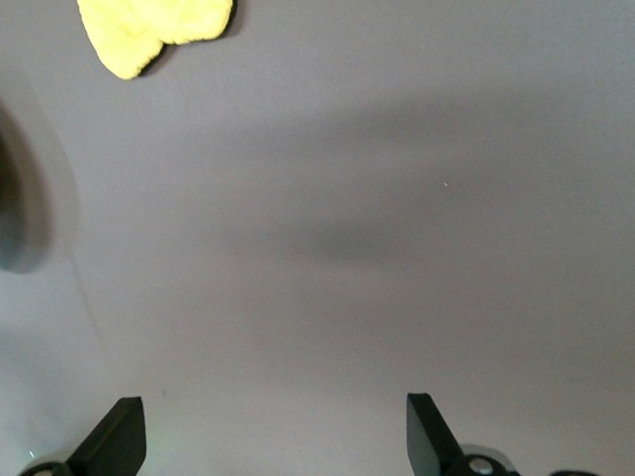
Tell me the depth offset from pixel (x=369, y=25) to pixel (x=453, y=428). Answer in inches.

3.4 in

Checking: how far is pixel (x=125, y=2) from my camera right now, in inches?

15.7 in

Ranking pixel (x=90, y=254) and pixel (x=338, y=247) by distance from the camera, which comes out farther?

pixel (x=90, y=254)

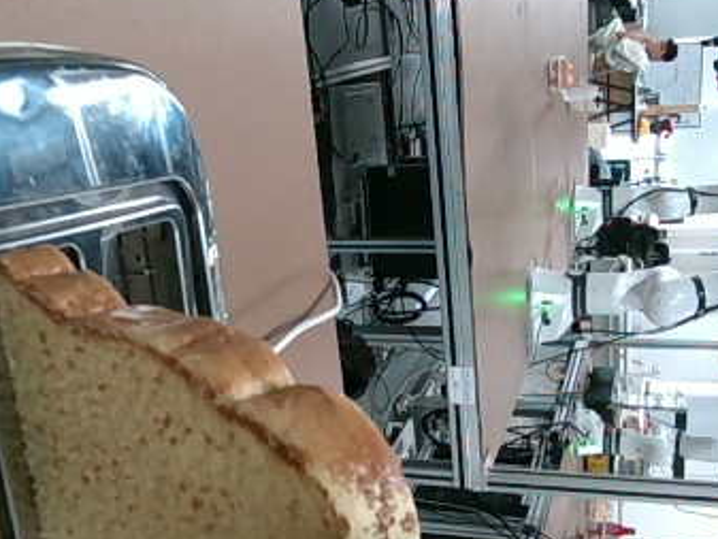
Tell me the depth offset from pixel (x=90, y=64) to pixel (x=229, y=90). Answer in inches.

16.8 in

Checking: how far is pixel (x=699, y=501) from my camera right now, in inches?

59.3 in

Ranking pixel (x=354, y=525) and pixel (x=572, y=203) by distance from the camera, which comes out farther?

pixel (x=572, y=203)

